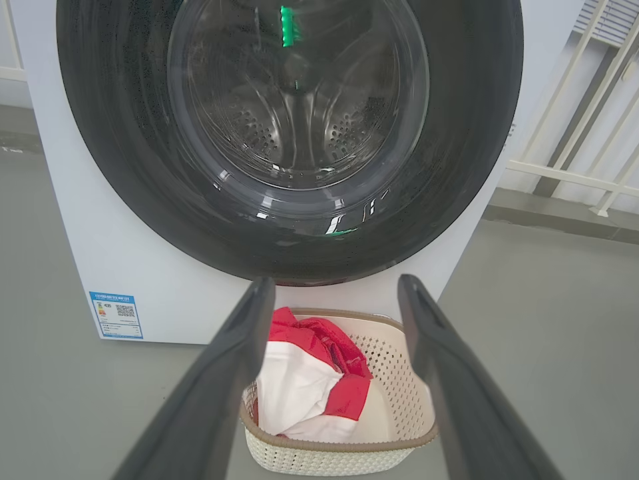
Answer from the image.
Input: Pixel (110, 267) — depth? A rough figure will do.
Output: 503 millimeters
Input: For this image, determine the depth of pixel (5, 228). A rough figure will do.
Output: 703 millimeters
Input: how far between pixel (110, 267) and pixel (5, 228)
A rough figure will do.
Output: 417 millimeters
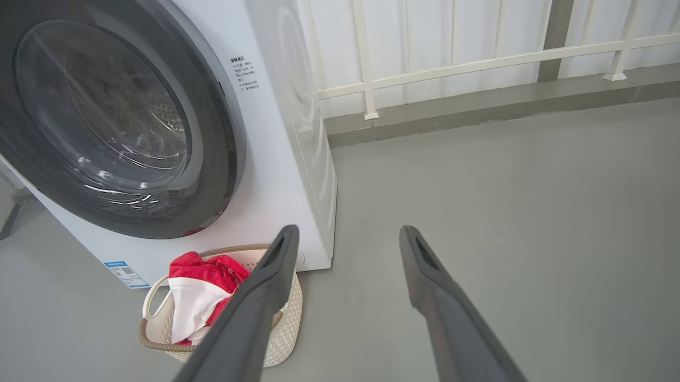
Input: The low grey kerb at pixel (477, 108) — depth? A rough figure will do.
Output: 1166 millimeters
Input: For this image, determine the depth of pixel (627, 303). A rough figure will do.
Output: 467 millimeters
Input: how far between the low grey kerb at pixel (477, 108) and pixel (206, 182)
A rough figure will do.
Output: 1184 millimeters
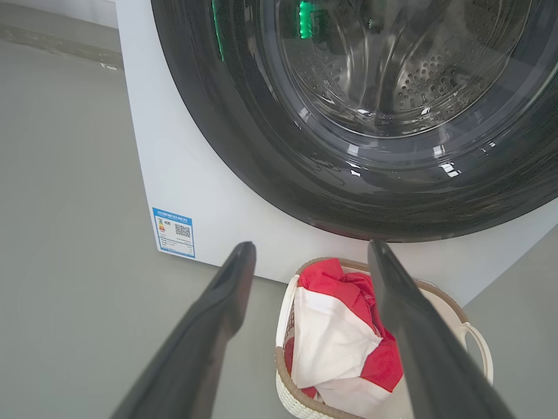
Input: Pixel (333, 335) — depth? A rough figure will do.
Output: 384 millimeters
Input: For this image, determine the depth of the washer at pixel (201, 174). A rough figure will do.
Output: 431 millimeters
Input: how far between the washer at pixel (201, 174) and pixel (504, 338)
A rough figure will do.
Output: 730 millimeters
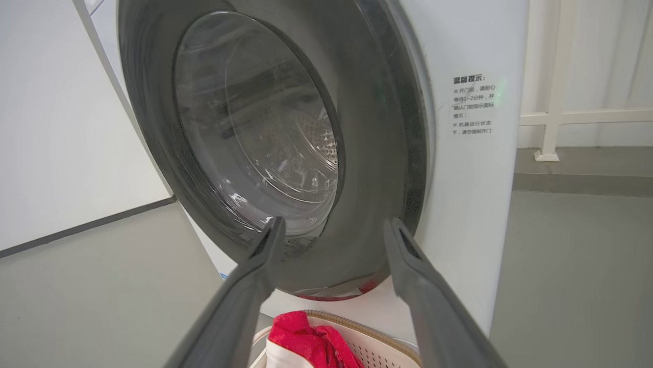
Input: The raised grey kerb at pixel (581, 176) — depth? A rough figure will do.
Output: 795 millimeters
Input: For this image, determine the depth of pixel (402, 202). A rough figure will do.
Output: 235 millimeters
Input: how far between pixel (546, 170) and pixel (339, 309)
A rough figure will do.
Output: 912 millimeters
